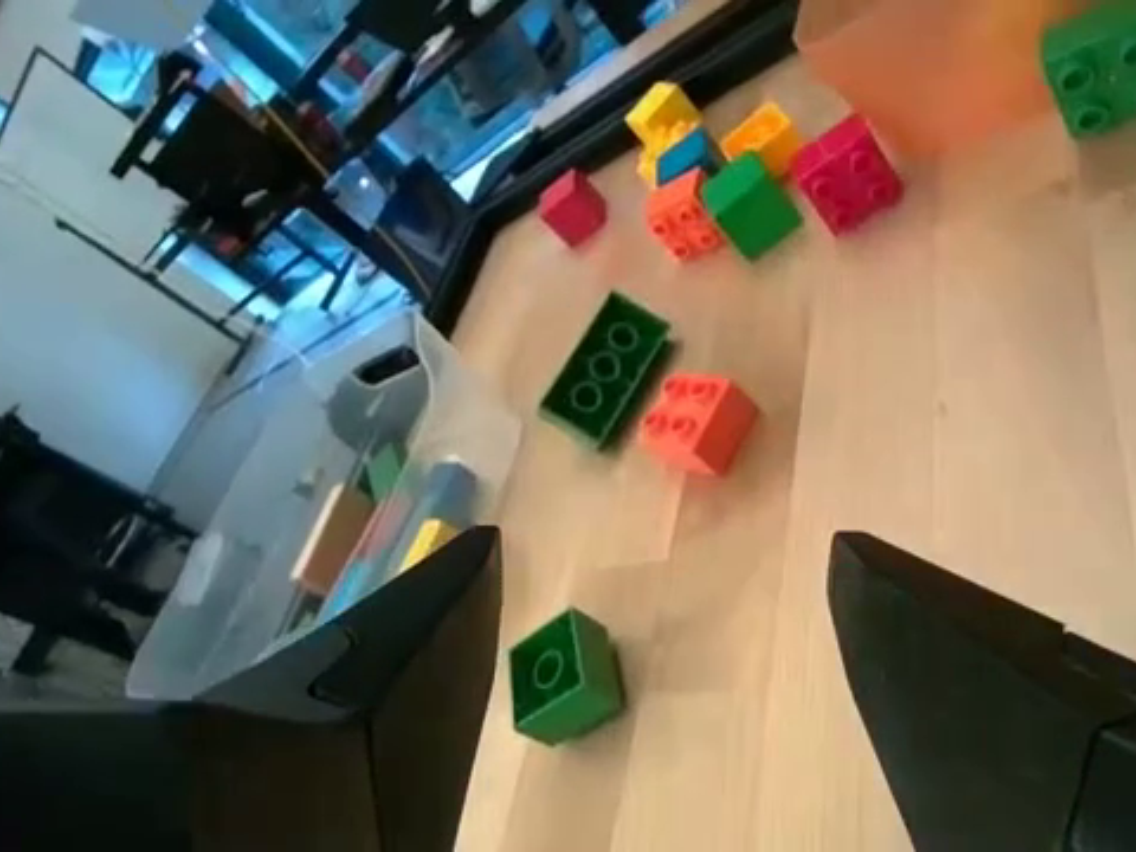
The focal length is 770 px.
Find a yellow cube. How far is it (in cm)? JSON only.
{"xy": [661, 110], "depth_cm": 44.3}
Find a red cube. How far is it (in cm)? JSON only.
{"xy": [573, 209], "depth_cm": 46.9}
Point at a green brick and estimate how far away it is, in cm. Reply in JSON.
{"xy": [1115, 74], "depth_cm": 23.3}
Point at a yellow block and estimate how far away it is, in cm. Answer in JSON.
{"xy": [767, 133], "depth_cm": 35.3}
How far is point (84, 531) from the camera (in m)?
3.105
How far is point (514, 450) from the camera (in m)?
0.394
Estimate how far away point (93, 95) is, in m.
3.746
